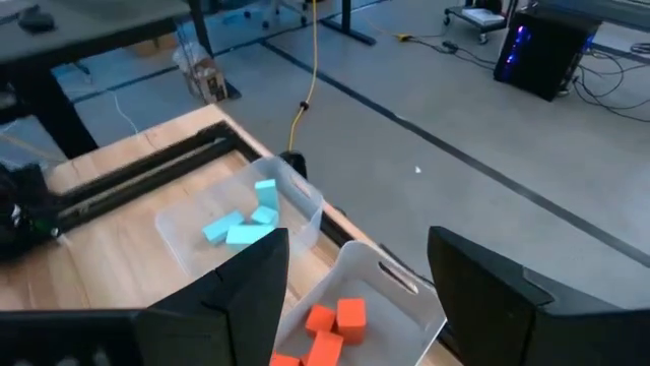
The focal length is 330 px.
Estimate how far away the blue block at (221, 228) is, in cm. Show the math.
Actual size ≈ 6.1 cm
Edge pixels: (206, 237), (243, 217)
Apparent size = √((243 - 206)² + (237 - 217)²) = 42 px
Depth = focal length · actual size / apparent size = 330 · 6.1 / 42 = 47.9 cm
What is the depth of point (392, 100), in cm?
245.9
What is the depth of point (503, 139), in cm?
210.8
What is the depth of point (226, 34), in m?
3.339
